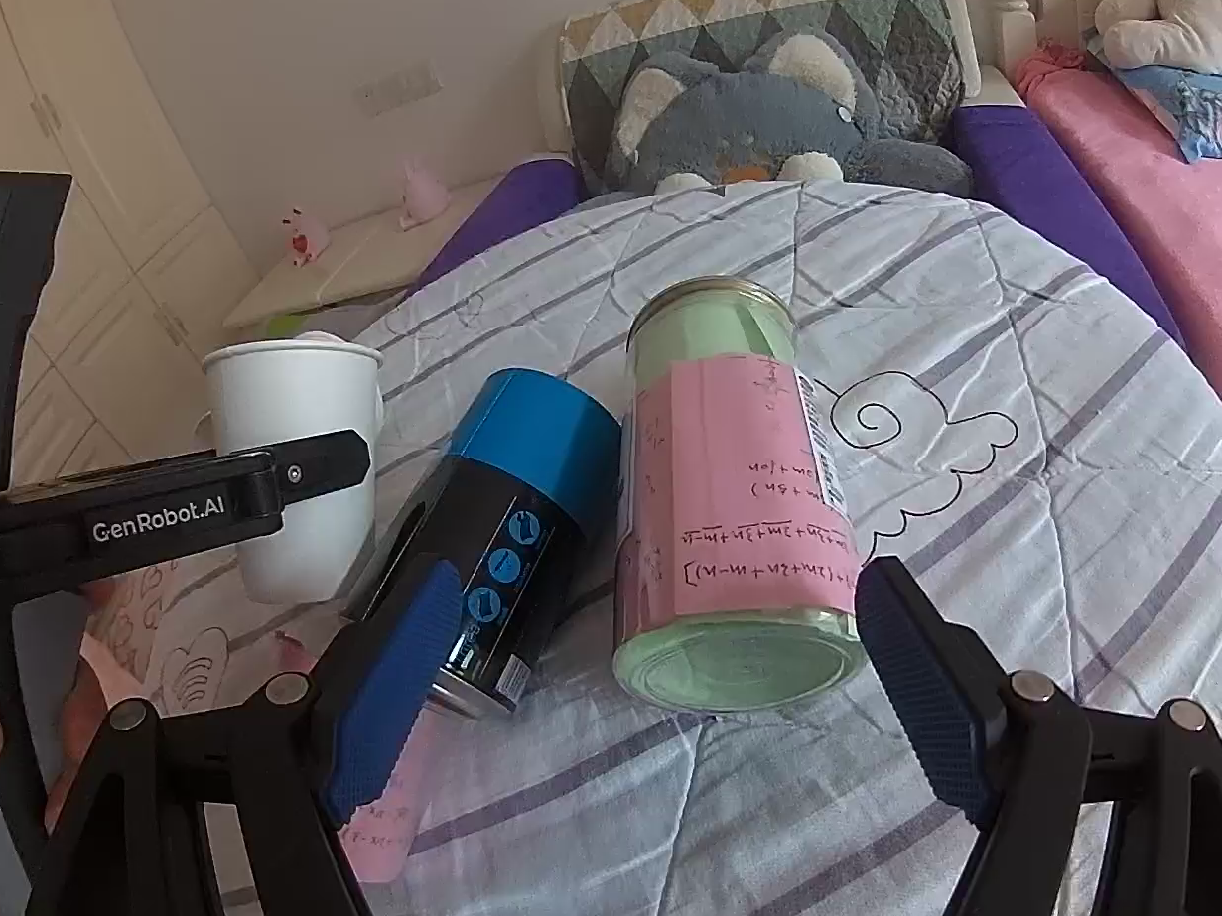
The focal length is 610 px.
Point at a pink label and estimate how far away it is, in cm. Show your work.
Pixel: (737, 500)
Edges: (628, 504), (836, 478)
Size in the image = √((836 − 628)² + (504 − 478)²) = 210 px
Physical size ≈ 5.5 cm
Distance = focal length × physical size / size in the image = 610 × 5.5 / 210 = 16.0 cm
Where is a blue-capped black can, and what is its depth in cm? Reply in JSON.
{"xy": [508, 530], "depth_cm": 17.8}
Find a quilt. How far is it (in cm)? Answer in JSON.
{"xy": [1064, 520], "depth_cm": 16.8}
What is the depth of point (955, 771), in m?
0.065
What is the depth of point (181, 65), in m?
1.203
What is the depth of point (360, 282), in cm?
117.5
